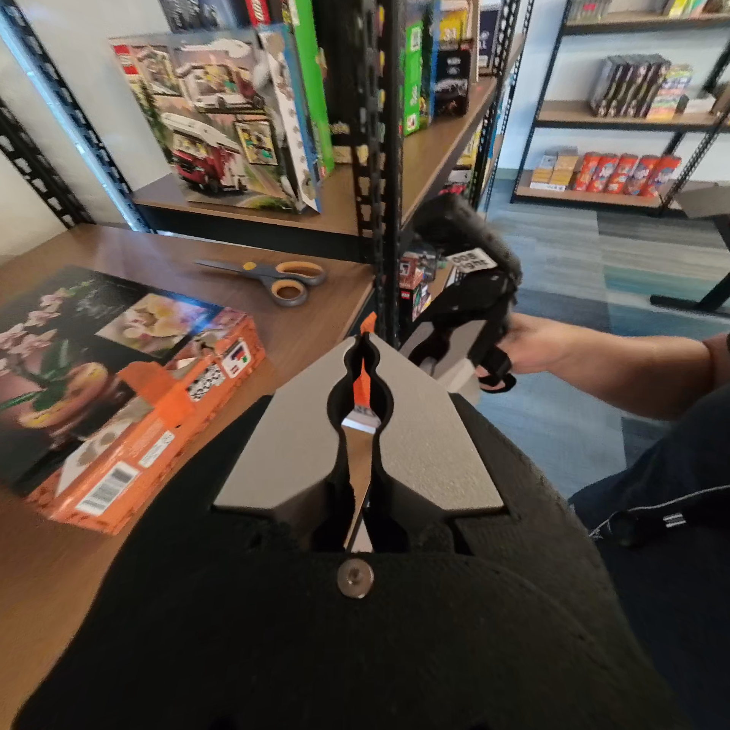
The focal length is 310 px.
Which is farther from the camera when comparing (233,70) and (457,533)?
(233,70)

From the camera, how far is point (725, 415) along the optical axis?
0.232 m

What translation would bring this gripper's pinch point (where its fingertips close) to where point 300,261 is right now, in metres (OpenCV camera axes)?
(-0.092, -0.136, 0.290)

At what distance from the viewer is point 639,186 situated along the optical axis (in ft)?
8.969

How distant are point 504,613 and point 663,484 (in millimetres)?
308

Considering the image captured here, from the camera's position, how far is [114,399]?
0.761ft

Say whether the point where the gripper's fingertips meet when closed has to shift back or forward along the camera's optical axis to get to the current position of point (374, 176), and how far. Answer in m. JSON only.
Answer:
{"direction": "forward", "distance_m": 0.166}

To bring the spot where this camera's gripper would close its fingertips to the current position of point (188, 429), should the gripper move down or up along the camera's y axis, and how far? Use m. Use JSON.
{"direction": "down", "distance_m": 0.069}

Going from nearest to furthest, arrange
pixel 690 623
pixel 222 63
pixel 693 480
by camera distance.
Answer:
pixel 690 623
pixel 693 480
pixel 222 63

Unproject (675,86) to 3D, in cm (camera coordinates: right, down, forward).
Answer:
(220.2, -197.6, 217.2)

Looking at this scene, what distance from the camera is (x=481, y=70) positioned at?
1262 millimetres

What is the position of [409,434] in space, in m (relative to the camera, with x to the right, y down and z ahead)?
(0.012, 0.019, 0.082)

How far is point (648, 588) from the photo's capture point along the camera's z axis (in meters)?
0.223

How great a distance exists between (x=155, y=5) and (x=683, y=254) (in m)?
3.316

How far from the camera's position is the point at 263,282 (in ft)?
1.312

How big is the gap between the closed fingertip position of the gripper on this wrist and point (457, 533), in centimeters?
10.6

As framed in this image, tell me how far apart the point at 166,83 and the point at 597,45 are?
369.5 cm

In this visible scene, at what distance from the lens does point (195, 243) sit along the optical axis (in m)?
0.501

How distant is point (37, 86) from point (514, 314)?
81.4 cm

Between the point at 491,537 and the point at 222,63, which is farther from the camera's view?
the point at 222,63

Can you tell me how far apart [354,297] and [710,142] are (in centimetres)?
349.1

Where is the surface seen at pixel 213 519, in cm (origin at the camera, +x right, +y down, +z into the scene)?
(-3.1, 3.2, 6.3)

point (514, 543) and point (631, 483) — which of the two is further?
point (631, 483)

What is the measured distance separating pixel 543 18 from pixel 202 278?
377.2cm

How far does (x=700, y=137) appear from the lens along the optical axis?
103.88 inches

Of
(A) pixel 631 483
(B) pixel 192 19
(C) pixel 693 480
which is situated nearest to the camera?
(C) pixel 693 480

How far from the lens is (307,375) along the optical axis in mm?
105
